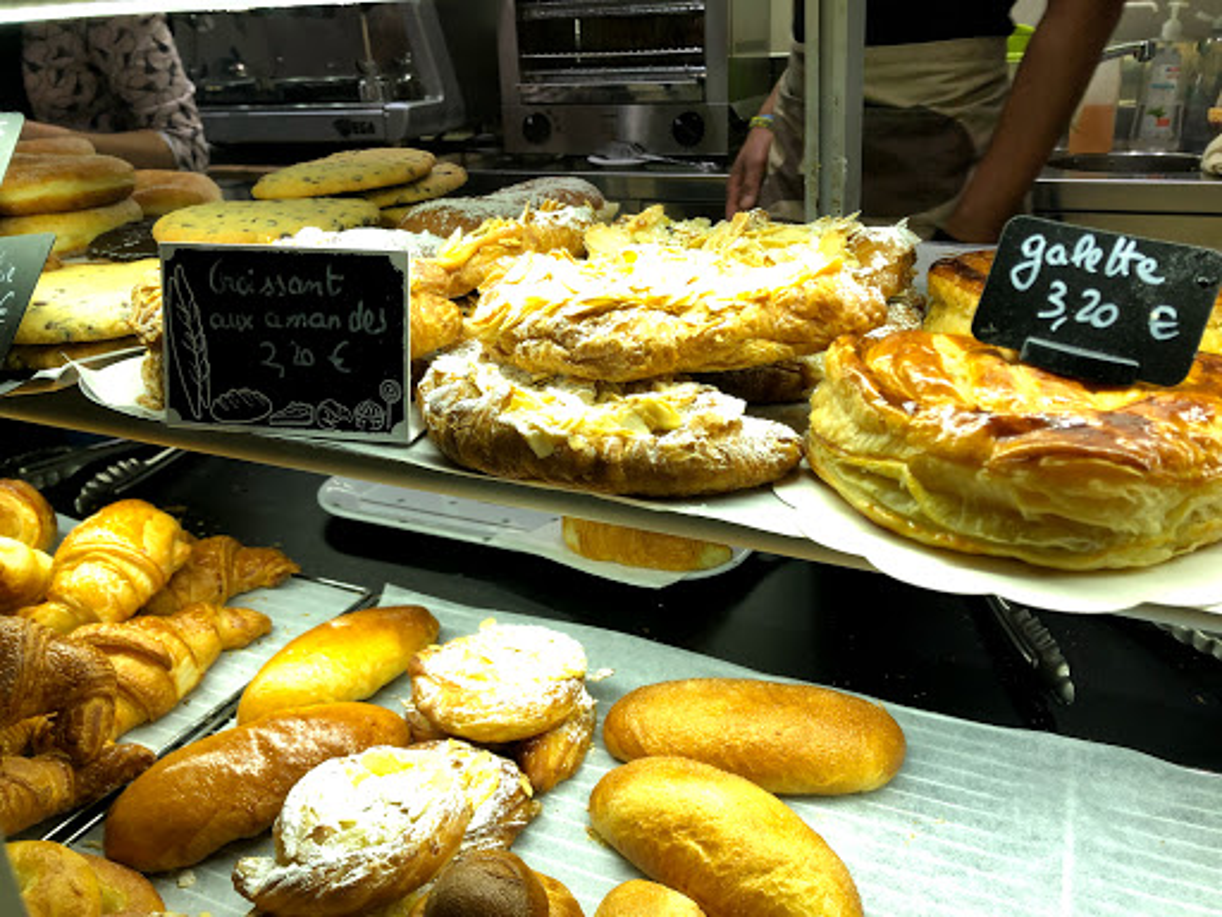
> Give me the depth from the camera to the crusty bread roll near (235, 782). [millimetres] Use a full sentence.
Measured from the camera, the crusty bread roll near (235, 782) is 672 millimetres away.
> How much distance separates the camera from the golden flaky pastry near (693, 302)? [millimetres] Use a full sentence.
Relative to the camera, the golden flaky pastry near (693, 302) sits at a depth of 590 millimetres.
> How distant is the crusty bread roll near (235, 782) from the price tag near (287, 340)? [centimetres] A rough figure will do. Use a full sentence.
The Euclidean distance from the price tag near (287, 340) to the crusty bread roll near (235, 782) measures 19 centimetres.
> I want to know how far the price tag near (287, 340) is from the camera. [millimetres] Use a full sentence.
The price tag near (287, 340) has a depth from the camera of 611 millimetres.
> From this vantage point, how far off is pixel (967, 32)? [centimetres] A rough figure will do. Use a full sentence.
Relative to the camera, pixel (967, 32) sits at a depth of 91 centimetres.
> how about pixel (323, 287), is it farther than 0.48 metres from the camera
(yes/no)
Yes.
